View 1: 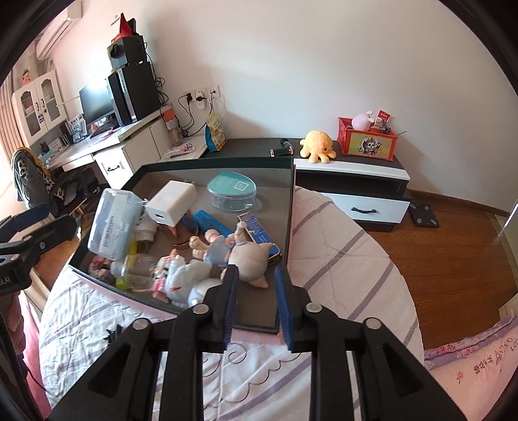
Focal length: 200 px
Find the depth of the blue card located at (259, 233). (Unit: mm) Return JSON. {"result_mm": 231}
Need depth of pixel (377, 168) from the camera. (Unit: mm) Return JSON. {"result_mm": 875}
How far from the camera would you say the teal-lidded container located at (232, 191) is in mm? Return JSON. {"result_mm": 263}
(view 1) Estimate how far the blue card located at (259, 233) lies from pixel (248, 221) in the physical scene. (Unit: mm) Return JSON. {"result_mm": 25}
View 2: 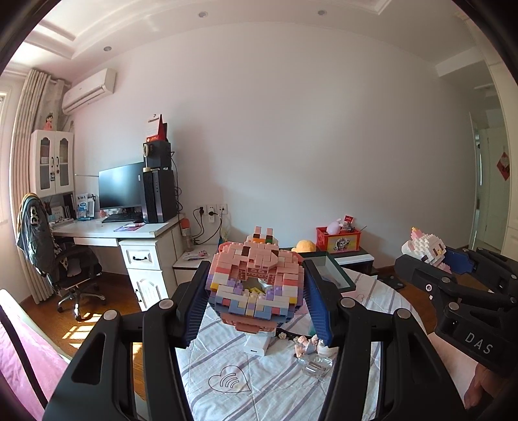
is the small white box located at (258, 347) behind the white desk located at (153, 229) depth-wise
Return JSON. {"result": false}
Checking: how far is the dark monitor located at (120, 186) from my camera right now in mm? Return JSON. {"result_mm": 1394}
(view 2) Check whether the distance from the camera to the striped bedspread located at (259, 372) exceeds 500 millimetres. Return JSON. {"result": false}
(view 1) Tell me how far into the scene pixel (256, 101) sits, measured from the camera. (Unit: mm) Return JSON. {"result_mm": 1055}
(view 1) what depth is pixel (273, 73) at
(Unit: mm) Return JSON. {"result_mm": 907}
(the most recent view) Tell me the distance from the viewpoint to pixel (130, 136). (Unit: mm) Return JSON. {"result_mm": 1481}
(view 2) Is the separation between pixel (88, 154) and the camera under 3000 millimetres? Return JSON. {"result": true}
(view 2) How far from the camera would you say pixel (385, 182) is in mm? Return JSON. {"result_mm": 1551}
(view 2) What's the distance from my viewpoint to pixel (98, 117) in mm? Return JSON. {"result_mm": 1434}
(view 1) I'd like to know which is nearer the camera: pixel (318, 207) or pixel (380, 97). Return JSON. {"result": "pixel (318, 207)"}
